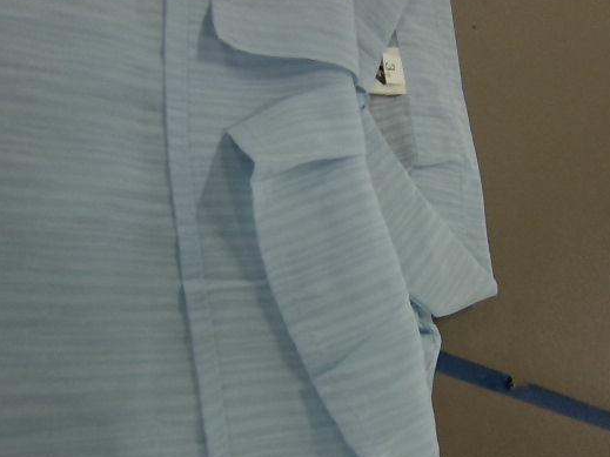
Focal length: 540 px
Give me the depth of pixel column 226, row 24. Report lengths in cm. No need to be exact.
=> 22 cm
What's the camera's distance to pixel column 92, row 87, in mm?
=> 191 mm
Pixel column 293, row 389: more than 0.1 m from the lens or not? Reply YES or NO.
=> YES
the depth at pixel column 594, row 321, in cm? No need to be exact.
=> 30 cm
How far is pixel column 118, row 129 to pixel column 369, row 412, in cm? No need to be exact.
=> 14 cm
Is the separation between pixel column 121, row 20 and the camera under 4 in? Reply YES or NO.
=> NO
